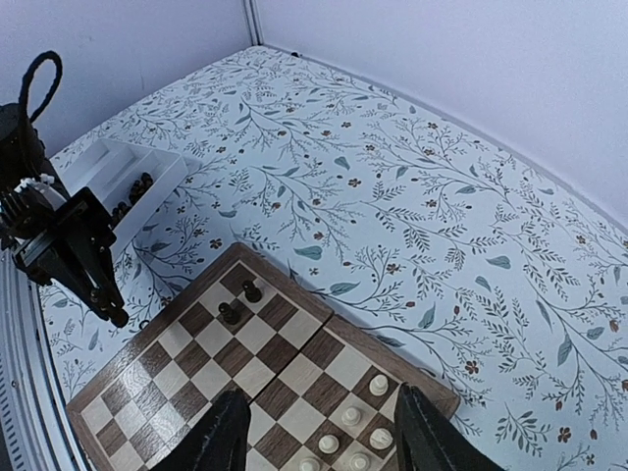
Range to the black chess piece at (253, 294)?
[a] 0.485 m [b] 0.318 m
[b] 0.318 m
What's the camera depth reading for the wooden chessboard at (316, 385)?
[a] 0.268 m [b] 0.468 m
[a] 0.268 m
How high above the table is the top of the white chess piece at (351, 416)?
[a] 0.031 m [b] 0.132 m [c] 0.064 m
[a] 0.031 m
